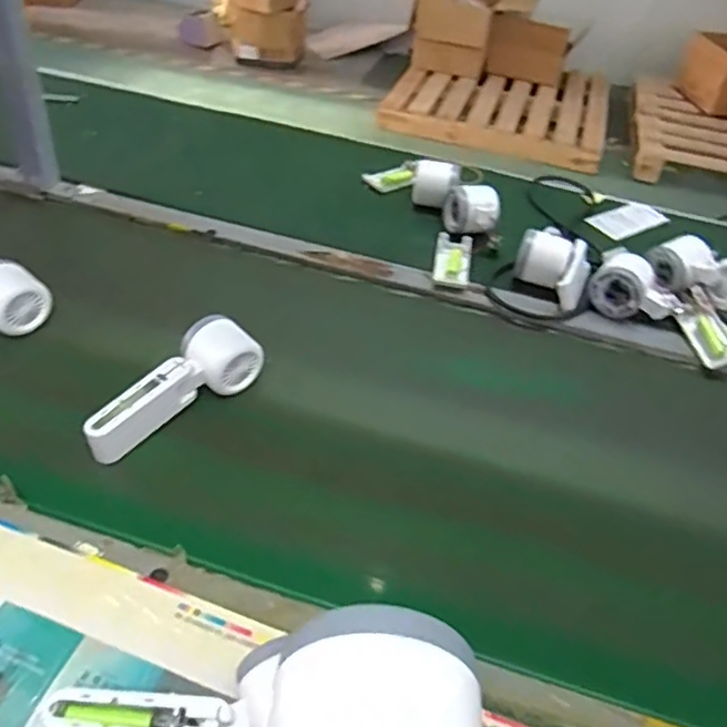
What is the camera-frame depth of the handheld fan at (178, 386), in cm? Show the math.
Opposite edges: (83, 433), (253, 338)
Actual size across the line of sight ≈ 17.0 cm
Apparent size = √((253 − 83)² + (433 − 338)²) = 195 px
Focal length ≈ 680 px
Depth = focal length × actual size ÷ apparent size = 680 × 17.0 ÷ 195 = 59.3 cm
